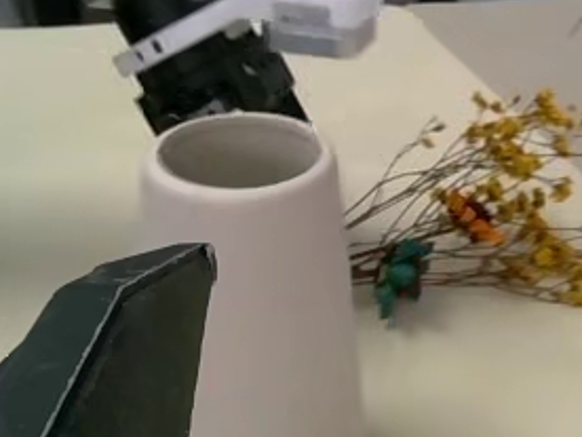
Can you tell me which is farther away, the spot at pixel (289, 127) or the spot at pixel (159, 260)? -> the spot at pixel (289, 127)
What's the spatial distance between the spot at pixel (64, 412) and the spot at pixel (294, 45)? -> roughly 29.1 cm
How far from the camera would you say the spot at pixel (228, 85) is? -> roughly 36.3 cm
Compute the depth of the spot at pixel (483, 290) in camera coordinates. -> roughly 42.4 cm
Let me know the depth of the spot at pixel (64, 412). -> roughly 6.6 cm
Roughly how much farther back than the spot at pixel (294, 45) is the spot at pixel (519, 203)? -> roughly 10.4 cm
